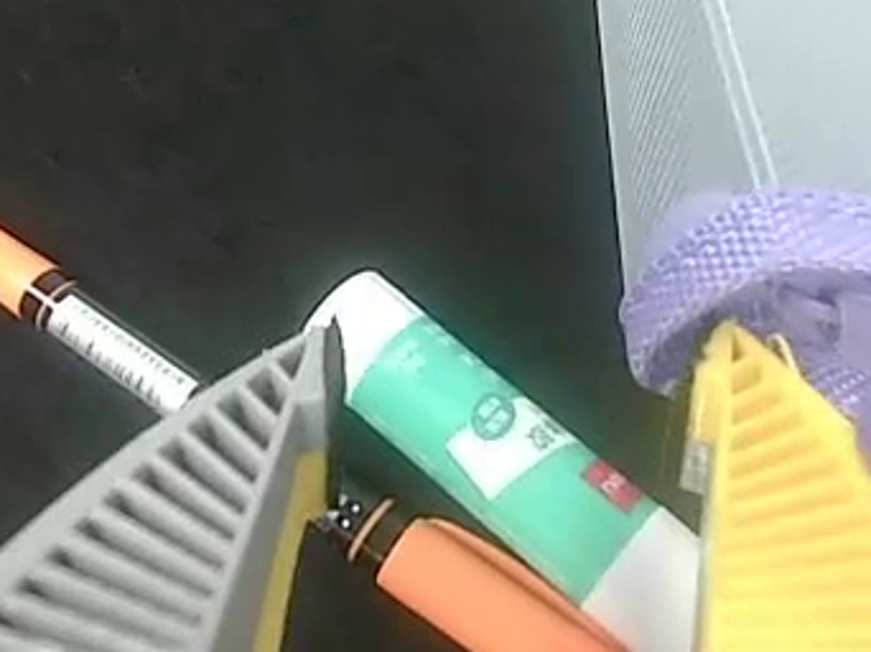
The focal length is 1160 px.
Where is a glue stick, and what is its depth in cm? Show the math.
Position in the image: (569, 513)
Endpoints: (482, 523), (564, 429)
Apparent size = √((564 − 482)² + (523 − 429)²) = 125 px
Actual size ≈ 2.0 cm
Distance = focal length × actual size / apparent size = 1160 × 2.0 / 125 = 18.6 cm
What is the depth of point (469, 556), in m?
0.185
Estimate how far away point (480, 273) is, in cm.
22.4
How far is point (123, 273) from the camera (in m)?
0.219
